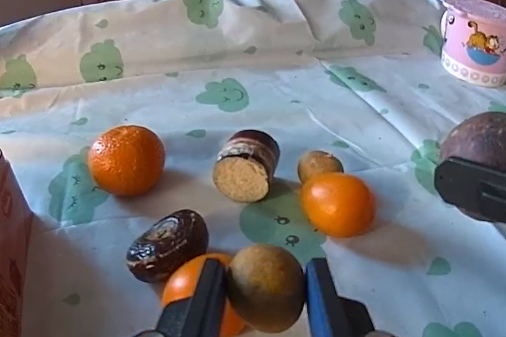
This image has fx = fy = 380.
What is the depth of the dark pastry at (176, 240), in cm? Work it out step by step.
Actual span ≈ 4.1 cm
Edge pixels: (130, 273), (204, 221)
Apparent span = sqrt((204 - 130)^2 + (273 - 221)^2) = 90 px
Depth = focal length * actual span / apparent span = 380 * 4.1 / 90 = 17.3 cm
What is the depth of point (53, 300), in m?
0.156
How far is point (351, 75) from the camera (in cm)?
35.1
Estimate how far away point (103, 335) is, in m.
0.144
